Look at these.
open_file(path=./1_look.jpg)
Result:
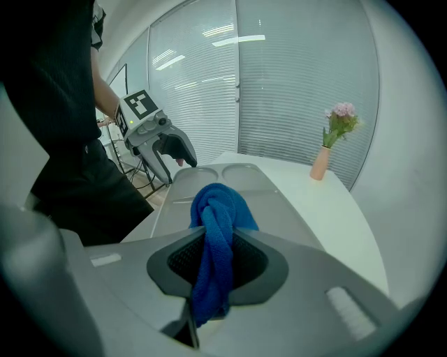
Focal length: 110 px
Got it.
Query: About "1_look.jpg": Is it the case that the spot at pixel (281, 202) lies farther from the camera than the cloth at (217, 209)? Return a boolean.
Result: true
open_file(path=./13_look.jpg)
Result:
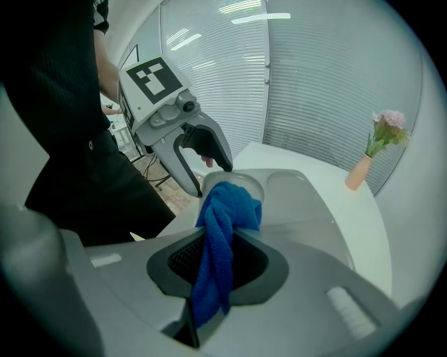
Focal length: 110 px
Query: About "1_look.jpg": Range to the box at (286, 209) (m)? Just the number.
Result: 0.141
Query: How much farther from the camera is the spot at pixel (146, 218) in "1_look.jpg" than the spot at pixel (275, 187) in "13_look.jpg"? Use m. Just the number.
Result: 0.054
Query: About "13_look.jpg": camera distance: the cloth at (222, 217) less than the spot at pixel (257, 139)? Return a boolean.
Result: true
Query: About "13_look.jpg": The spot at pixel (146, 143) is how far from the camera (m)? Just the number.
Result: 0.108
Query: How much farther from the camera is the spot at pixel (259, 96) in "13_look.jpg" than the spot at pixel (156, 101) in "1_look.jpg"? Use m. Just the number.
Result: 0.387
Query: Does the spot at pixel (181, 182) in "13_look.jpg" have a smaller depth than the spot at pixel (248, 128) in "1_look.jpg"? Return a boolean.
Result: true
